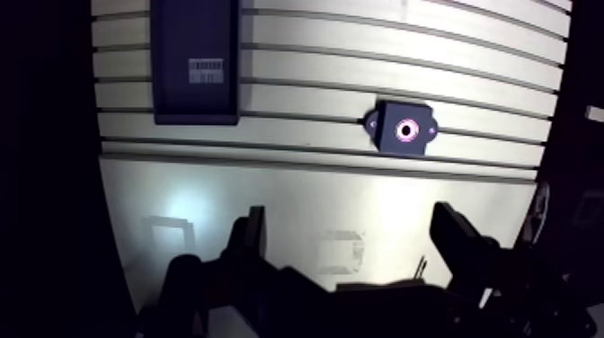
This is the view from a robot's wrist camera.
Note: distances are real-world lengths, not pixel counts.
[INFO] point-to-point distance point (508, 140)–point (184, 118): 0.535 meters
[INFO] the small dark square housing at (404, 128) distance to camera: 0.487 meters
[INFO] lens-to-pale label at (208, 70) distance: 0.466 meters
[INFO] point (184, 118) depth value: 0.472 meters
